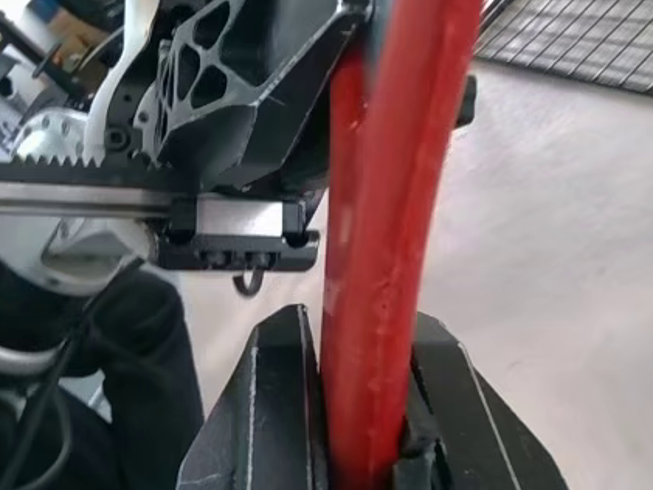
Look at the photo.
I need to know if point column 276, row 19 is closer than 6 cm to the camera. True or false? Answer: False
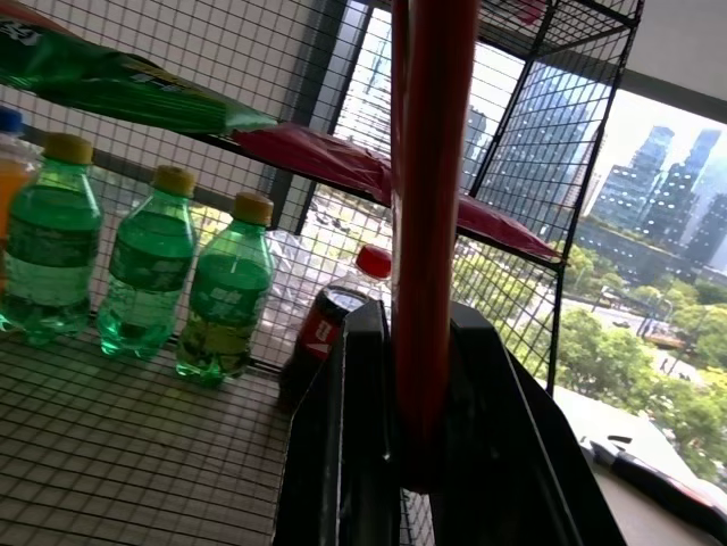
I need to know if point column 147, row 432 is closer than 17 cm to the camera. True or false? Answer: False
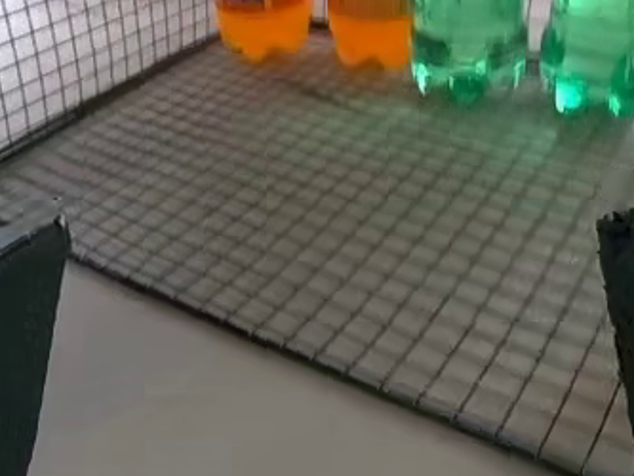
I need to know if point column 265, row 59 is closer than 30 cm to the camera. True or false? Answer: False
